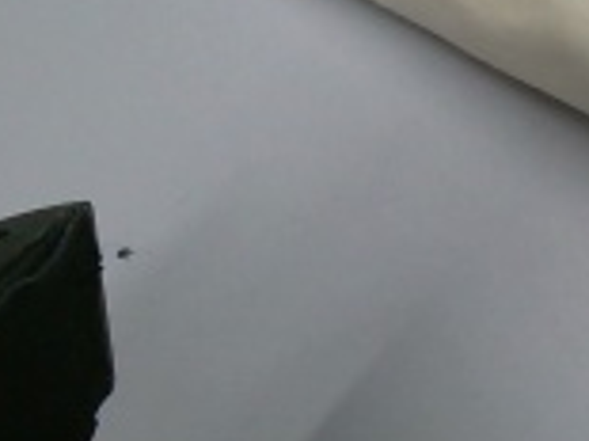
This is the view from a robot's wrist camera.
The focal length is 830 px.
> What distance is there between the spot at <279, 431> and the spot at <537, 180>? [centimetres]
6.0cm.
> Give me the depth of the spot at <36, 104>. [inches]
6.5in.
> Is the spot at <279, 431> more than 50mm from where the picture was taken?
Yep.
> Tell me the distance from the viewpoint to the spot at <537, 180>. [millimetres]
139mm.
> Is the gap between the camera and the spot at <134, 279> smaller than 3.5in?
Nope.
